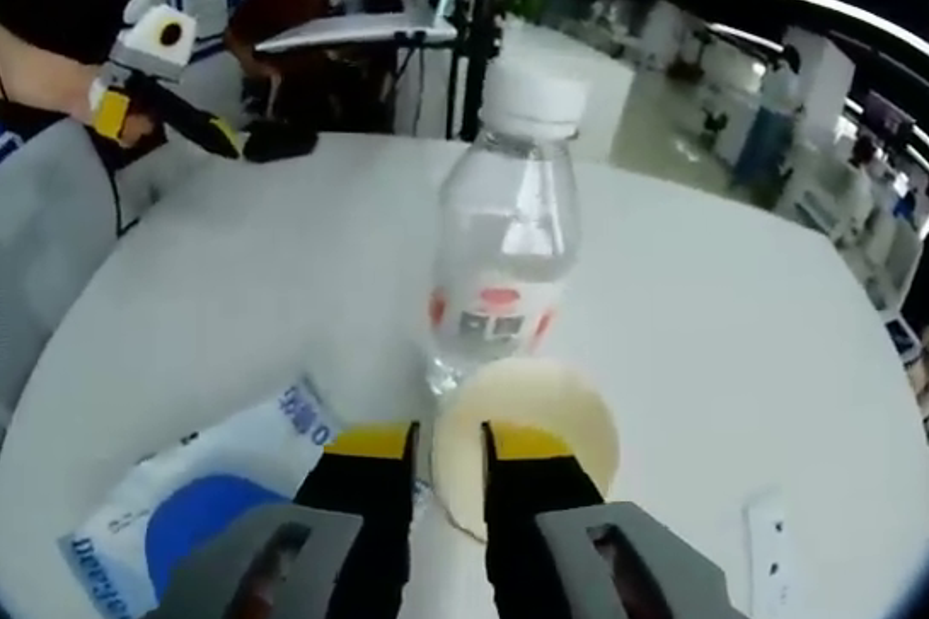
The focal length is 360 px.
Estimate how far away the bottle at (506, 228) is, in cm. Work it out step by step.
Physical size ≈ 4.8 cm
Endpoints: (442, 222), (578, 236)
Apparent size = √((578 − 442)² + (236 − 222)²) = 137 px
Distance = focal length × physical size / apparent size = 360 × 4.8 / 137 = 12.6 cm
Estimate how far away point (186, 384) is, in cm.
18.5
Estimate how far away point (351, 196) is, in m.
0.354
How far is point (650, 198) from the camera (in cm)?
42.2
